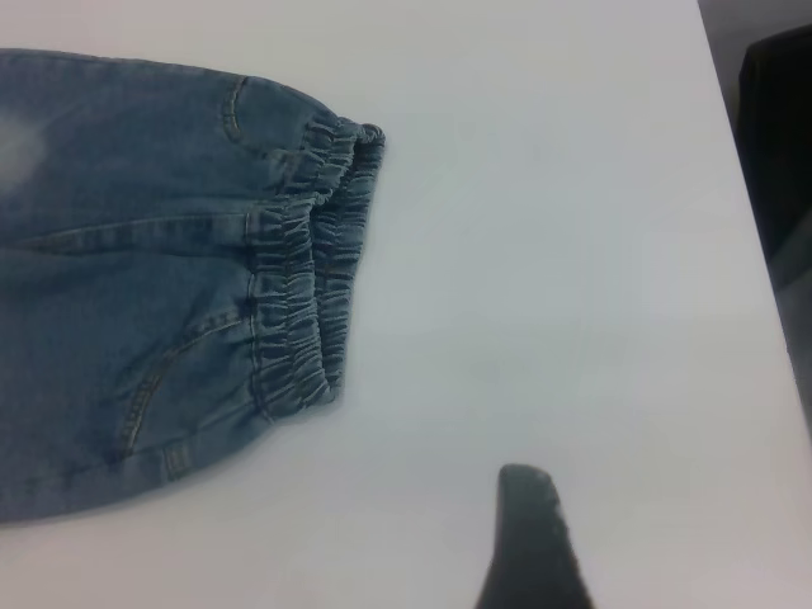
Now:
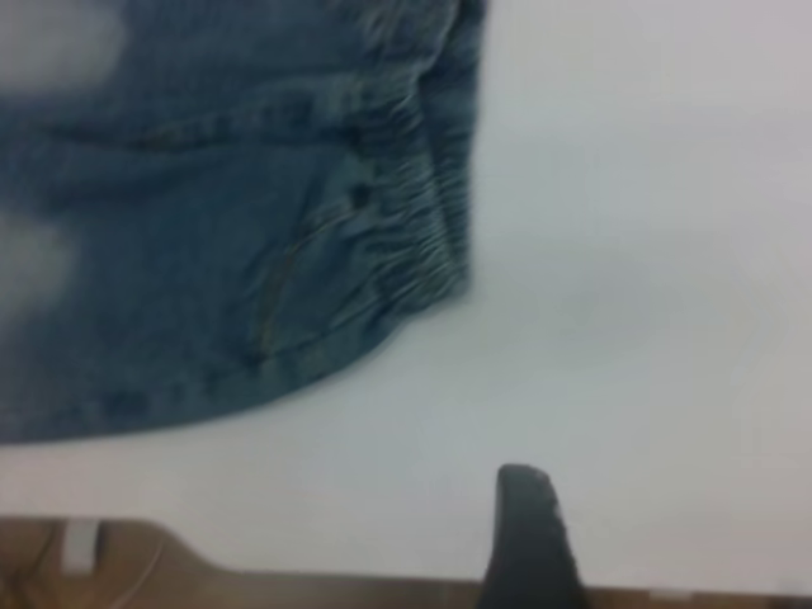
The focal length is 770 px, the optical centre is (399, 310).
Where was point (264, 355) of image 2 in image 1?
[128, 452]
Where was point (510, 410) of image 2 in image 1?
[370, 512]
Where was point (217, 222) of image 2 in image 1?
[101, 323]
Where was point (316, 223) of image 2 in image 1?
[200, 329]
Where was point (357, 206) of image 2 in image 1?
[243, 315]
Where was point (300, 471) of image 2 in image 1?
[150, 572]
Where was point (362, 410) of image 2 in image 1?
[223, 510]
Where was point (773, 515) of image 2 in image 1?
out of view
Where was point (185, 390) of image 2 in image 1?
[40, 484]
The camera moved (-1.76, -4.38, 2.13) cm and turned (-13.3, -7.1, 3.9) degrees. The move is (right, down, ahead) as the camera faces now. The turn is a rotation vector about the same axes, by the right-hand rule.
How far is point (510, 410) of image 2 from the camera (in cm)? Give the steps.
In image 1: (370, 512)
Lens distortion: small
Without the rotation = (370, 512) rotated by (13.3, 7.1, -3.9) degrees = (473, 327)
Parallax in y = 327 - 410 = -83 px
Pixels from centre = 327 - 310 = 17 px
Depth = (focal length × move down - pixels from centre × move ahead) / parallax = (770 × (-4.38) - 17 × 2.13) / (-83) = (-3372.6 - 36.21) / (-83) = -3408.81 / (-83) = 41.1 cm
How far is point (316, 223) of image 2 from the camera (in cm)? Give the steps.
In image 1: (200, 329)
Lens distortion: small
Without the rotation = (200, 329) rotated by (13.3, 7.1, -3.9) degrees = (292, 160)
Parallax in y = 160 - 223 = -63 px
Pixels from centre = 160 - 310 = -150 px
Depth = (focal length × move down - pixels from centre × move ahead) / parallax = (770 × (-4.38) - (-150) × 2.13) / (-63) = (-3372.6 - (-319.5)) / (-63) = -3053.1 / (-63) = 48.5 cm
